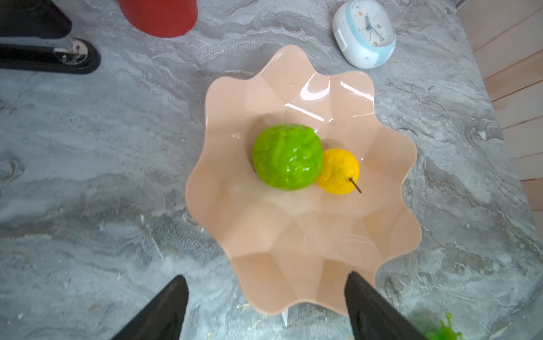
In a horizontally flipped, selfie-style version of this photo, is the white clock at <362, 27> on the left or right? Left.
With scissors working down from the picture's top, which of the white clock at <362, 27> or the bumpy lime-green ball at <287, 150> do they reach first? The white clock.
Which side should I shove the white clock at <362, 27> from, right or left, so it slides out of the frame across the more distant side edge? Right.
If you slide a card upward over the picture from the bottom, which of the white clock at <362, 27> or the yellow fruit at <340, 163> disappears sooner? The yellow fruit.
